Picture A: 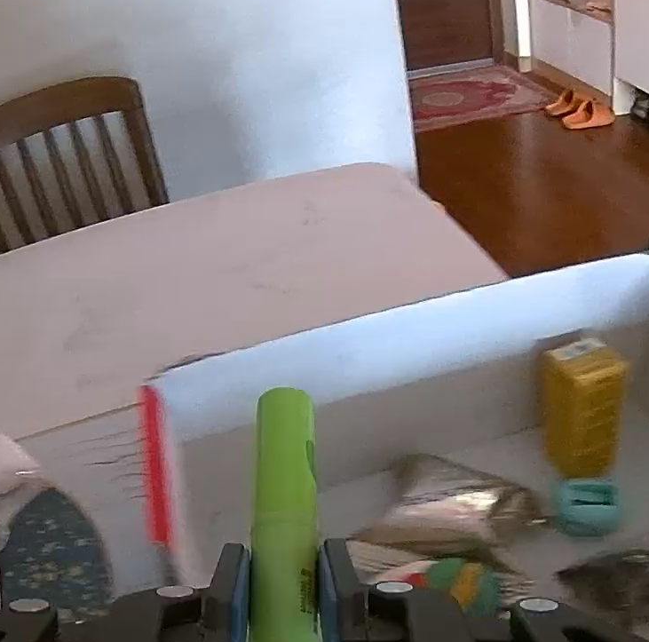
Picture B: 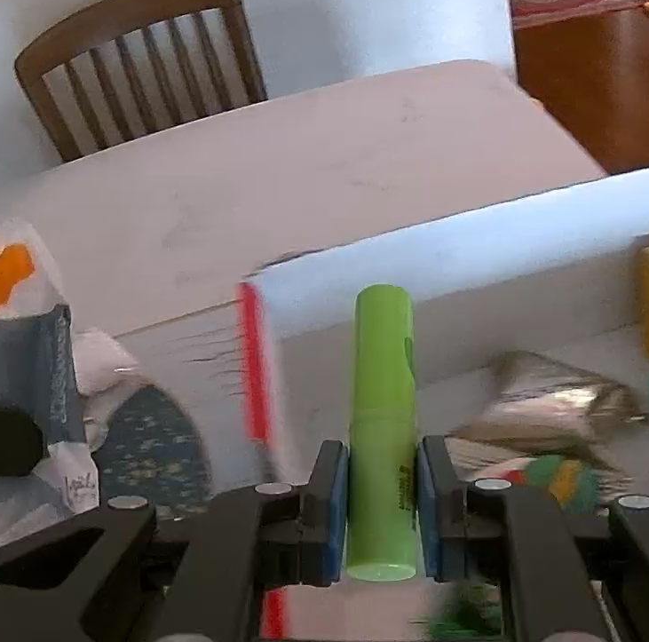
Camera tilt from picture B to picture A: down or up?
Up.
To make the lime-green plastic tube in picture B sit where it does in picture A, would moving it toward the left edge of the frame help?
Yes.
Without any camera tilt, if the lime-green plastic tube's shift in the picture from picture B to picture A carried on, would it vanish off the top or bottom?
Bottom.
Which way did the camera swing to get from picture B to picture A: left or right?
Right.
